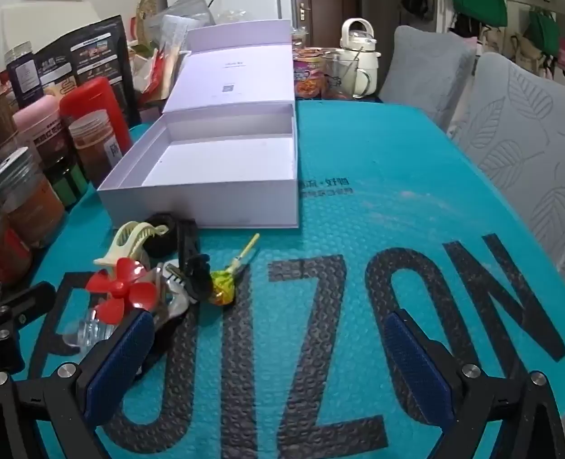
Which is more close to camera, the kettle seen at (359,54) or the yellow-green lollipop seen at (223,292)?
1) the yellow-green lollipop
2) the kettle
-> 1)
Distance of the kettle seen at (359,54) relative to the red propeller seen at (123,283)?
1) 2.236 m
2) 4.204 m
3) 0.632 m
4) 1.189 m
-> 3)
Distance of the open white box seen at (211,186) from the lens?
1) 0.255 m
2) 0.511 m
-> 1)
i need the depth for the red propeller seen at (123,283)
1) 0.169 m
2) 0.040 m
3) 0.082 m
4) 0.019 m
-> 1)
